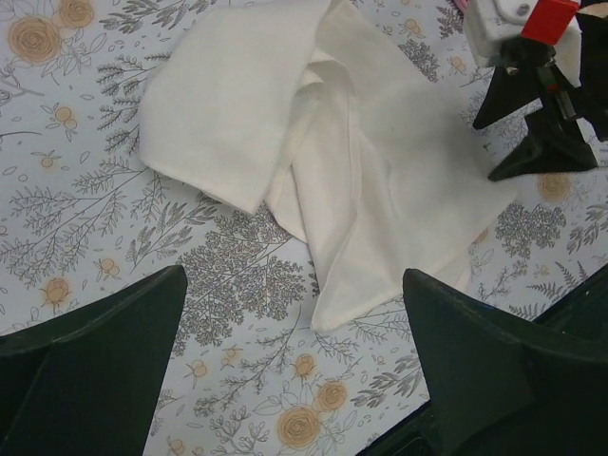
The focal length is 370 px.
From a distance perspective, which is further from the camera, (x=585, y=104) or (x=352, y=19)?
(x=352, y=19)

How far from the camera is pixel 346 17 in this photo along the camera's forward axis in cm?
35.2

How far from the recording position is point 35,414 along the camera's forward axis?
66 millimetres

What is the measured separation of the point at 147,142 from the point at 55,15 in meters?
0.146

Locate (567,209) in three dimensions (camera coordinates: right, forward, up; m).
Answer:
(0.290, 0.394, 0.023)

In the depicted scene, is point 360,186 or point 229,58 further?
point 360,186

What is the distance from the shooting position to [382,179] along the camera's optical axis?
355mm

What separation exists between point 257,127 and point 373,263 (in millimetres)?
165

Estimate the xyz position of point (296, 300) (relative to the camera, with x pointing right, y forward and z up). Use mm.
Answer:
(0, 340, -63)

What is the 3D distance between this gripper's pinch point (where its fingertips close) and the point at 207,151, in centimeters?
17.2

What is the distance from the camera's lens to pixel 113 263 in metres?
0.314

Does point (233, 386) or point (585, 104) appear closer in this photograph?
point (585, 104)

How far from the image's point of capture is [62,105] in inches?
12.16

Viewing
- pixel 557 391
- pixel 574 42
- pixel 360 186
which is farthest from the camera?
pixel 360 186

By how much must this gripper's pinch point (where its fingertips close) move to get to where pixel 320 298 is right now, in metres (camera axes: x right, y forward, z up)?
(0.023, 0.185, -0.042)

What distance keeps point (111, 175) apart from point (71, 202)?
39 millimetres

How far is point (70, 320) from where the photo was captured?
0.089m

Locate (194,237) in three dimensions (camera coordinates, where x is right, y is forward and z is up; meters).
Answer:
(-0.089, 0.326, -0.006)

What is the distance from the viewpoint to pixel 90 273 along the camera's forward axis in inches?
12.21

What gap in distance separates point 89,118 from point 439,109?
1.059 ft

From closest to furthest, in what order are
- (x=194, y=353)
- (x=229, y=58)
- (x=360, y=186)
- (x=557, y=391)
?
(x=557, y=391) → (x=229, y=58) → (x=194, y=353) → (x=360, y=186)

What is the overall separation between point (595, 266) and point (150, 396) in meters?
0.465

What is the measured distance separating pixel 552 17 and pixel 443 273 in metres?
0.233

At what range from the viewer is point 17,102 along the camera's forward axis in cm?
30.3

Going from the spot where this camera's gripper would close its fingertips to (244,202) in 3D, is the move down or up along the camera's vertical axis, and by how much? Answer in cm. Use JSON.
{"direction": "up", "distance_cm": 4.0}

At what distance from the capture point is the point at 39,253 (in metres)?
0.304

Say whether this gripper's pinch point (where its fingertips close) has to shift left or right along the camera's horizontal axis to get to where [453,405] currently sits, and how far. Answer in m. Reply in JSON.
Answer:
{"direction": "right", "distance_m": 0.045}
